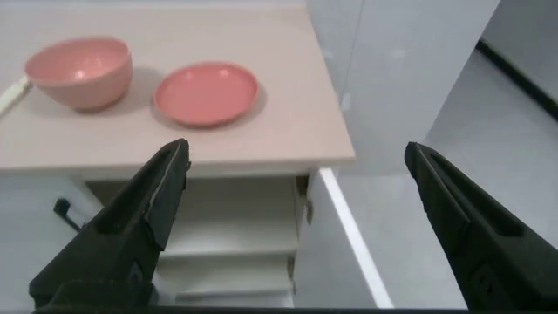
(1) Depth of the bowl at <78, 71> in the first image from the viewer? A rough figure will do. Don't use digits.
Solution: Forty-eight centimetres
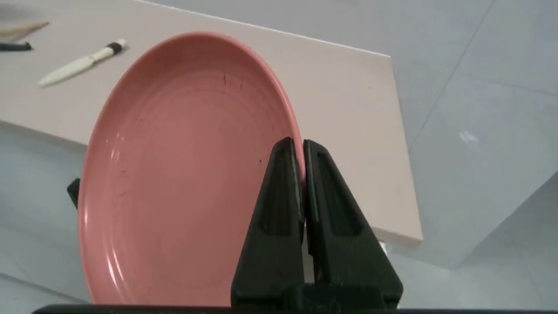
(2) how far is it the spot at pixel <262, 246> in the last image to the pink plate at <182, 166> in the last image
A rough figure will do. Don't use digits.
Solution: Eleven centimetres
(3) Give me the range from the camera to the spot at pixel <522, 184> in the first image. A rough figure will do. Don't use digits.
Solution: One hundred thirty-seven centimetres
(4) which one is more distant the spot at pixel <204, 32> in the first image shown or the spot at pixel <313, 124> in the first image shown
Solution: The spot at pixel <204, 32> in the first image shown
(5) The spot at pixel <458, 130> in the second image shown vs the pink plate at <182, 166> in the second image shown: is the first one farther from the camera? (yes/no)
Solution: Yes
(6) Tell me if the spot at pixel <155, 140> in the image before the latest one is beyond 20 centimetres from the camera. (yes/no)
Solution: Yes
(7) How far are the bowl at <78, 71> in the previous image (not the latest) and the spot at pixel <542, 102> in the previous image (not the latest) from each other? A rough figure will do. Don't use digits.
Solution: Two hundred twenty-two centimetres
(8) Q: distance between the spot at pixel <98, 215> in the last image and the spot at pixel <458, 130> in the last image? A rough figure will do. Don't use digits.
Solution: Eighty-six centimetres
